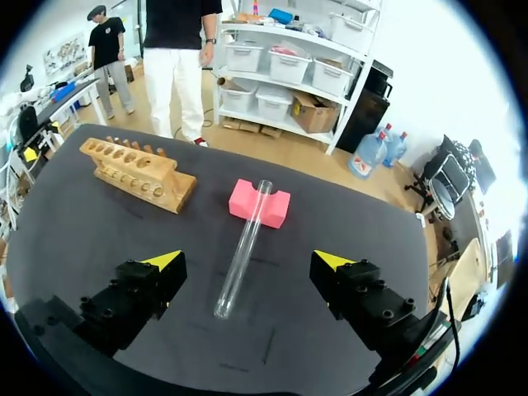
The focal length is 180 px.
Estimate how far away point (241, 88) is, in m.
1.346
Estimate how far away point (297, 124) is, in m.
1.463
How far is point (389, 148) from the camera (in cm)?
140.4
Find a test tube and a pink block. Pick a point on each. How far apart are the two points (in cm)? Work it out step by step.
Test tube: at (243, 247), depth ≈ 23.3 cm
Pink block: at (276, 208), depth ≈ 23.4 cm
Offset across the image ≈ 7.1 cm
Depth offset = 23.4 - 23.3 = 0.1 cm
Distance = √(offset across the image² + depth offset²) = √(7.1² + 0.1²) = 7.1 cm
